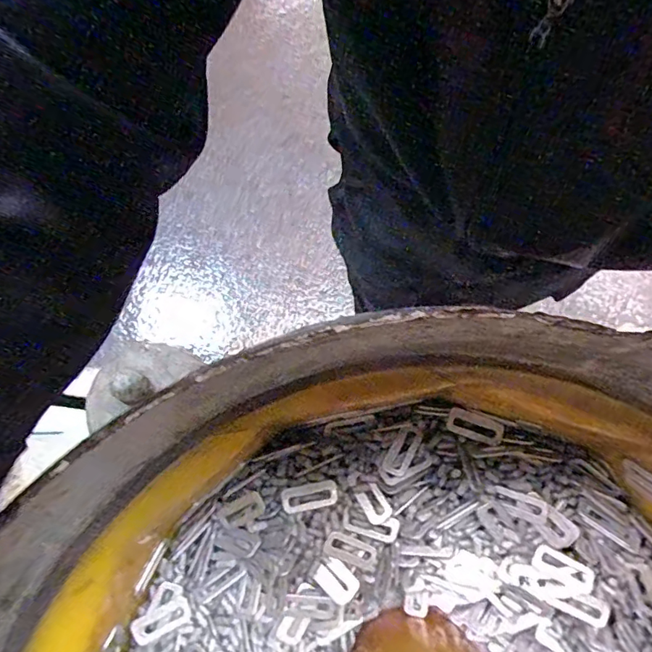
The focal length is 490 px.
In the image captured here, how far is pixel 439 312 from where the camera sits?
267 mm

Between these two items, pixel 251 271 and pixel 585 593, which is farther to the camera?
pixel 251 271

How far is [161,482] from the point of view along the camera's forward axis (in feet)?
1.314

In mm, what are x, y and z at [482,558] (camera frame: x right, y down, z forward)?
(168, 250, 532)

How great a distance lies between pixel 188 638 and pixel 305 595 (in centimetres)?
12.6

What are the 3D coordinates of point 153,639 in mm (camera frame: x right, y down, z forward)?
(-177, 323, 508)

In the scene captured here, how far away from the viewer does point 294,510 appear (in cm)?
53.3

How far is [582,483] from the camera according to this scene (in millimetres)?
532

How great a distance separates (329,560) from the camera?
0.534 metres

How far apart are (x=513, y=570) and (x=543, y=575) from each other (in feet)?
0.098

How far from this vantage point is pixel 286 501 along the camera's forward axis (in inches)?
21.13

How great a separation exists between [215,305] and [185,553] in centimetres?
110.9

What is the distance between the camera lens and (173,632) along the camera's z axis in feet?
1.673

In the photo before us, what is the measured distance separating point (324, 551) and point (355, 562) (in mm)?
36

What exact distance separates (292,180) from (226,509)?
1.334 metres

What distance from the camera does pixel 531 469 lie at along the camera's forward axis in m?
0.545

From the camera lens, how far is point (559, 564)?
0.519m

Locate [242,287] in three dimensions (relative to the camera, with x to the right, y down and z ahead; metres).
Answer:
(-0.273, -0.127, 1.624)

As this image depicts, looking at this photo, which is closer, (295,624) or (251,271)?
(295,624)

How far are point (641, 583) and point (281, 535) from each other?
0.379 metres

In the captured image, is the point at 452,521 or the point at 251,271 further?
the point at 251,271
